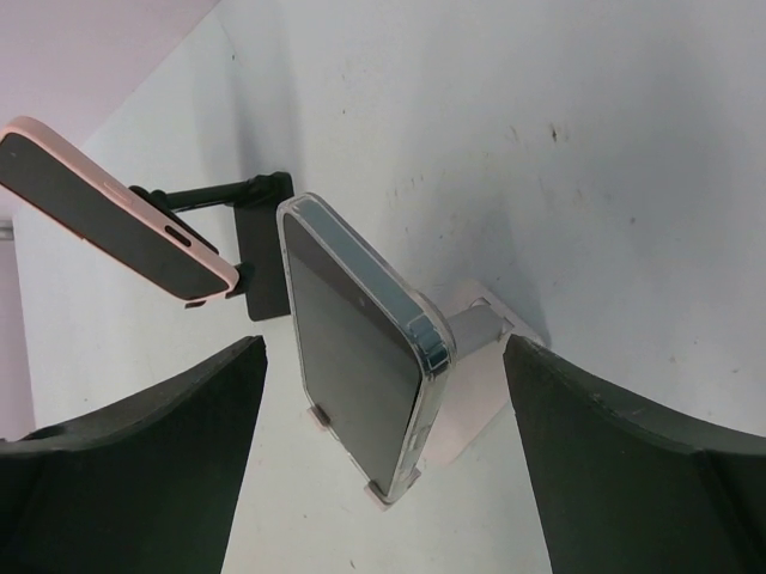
Would a 16 cm advance of the TCP along its approach vector fall short of the black stand seen at (254, 197)? Answer yes or no.
Answer: Yes
How far ahead along the tool axis is the pink-cased phone from the TCP? Use a full sentence.
Answer: In the gripper's forward direction, the gap from the tips to the pink-cased phone measures 13.0 cm.
how far left-right is the pink-cased phone relative to the hand
Use a full sentence.
Answer: In the left-right direction, the pink-cased phone is displaced from the claw by 17.9 cm left.
Measure the sideways offset of the black stand seen at (254, 197) from the jaws. Use a full sentence.
Answer: The side-to-side move that centers the gripper on the black stand seen at (254, 197) is 10.6 cm left.
